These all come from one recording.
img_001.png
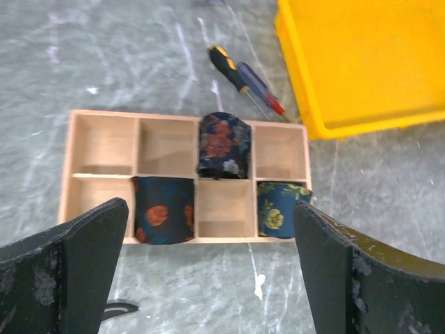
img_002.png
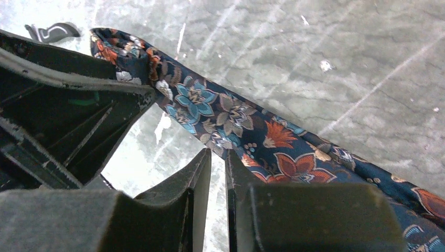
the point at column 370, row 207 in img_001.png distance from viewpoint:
475mm
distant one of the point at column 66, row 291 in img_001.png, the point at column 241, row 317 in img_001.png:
The point at column 241, row 317 in img_001.png
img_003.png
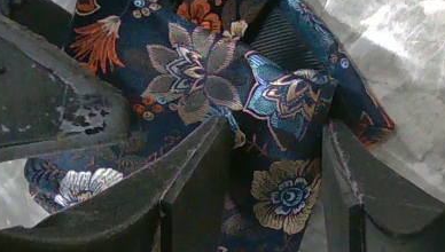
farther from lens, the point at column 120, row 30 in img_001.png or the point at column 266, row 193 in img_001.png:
The point at column 120, row 30 in img_001.png
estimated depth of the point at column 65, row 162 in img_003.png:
161mm
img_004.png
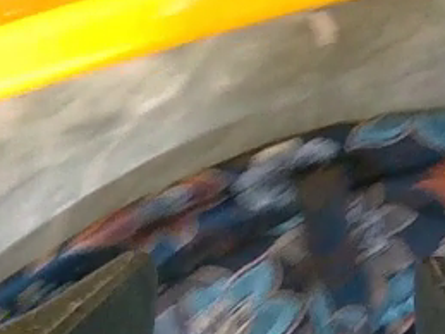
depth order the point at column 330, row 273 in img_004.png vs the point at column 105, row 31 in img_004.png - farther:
The point at column 330, row 273 in img_004.png
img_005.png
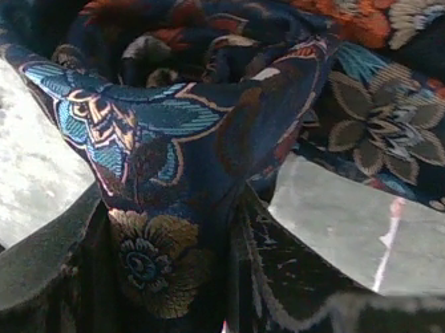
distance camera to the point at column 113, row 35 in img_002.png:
203mm
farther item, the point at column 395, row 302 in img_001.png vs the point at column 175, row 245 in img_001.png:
The point at column 175, row 245 in img_001.png
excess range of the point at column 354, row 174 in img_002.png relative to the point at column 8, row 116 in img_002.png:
33mm
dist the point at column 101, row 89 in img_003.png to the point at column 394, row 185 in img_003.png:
85mm
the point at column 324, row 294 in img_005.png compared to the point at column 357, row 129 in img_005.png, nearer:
The point at column 324, row 294 in img_005.png
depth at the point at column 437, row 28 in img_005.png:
128mm
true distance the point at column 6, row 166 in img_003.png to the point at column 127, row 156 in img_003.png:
186mm
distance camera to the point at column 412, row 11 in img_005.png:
128mm
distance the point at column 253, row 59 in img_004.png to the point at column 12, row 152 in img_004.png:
69mm
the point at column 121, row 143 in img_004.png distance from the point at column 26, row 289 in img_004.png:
46mm
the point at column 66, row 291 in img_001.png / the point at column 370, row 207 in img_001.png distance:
477mm
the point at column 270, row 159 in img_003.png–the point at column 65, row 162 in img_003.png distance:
63mm
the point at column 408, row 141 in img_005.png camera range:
140mm
